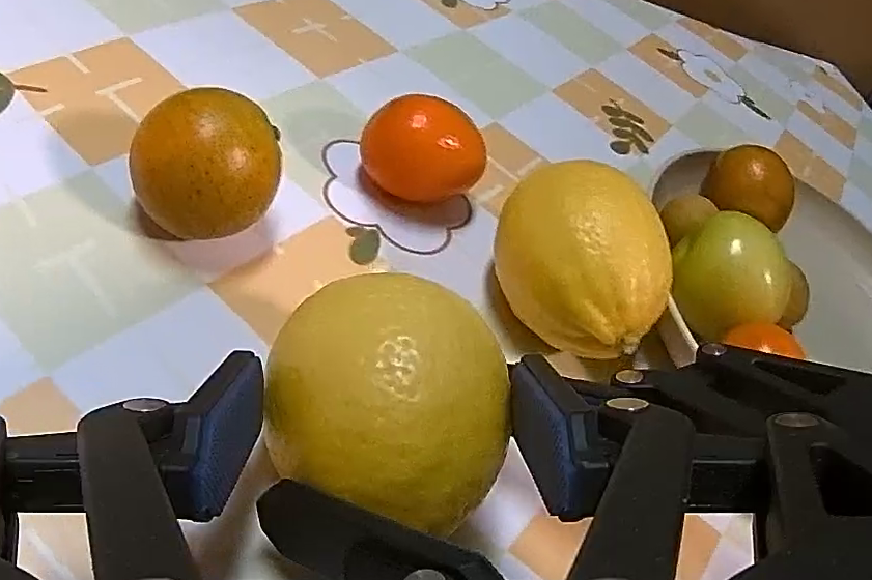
### If the robot collected items in top-down order as shown in the photo, which of the green tomato near (729, 276) or the mandarin near (422, 145) would be collected earlier?
the mandarin

### If sunlight bounced off a mirror at the mandarin near (422, 145) and landed on the green tomato near (729, 276), which way in the frame would the reflected light travel, left or right?
right

### If someone who confuses left with right were asked to point at the object on the right here, which would they point at, the green tomato near (729, 276) or the mandarin near (422, 145)?
the mandarin

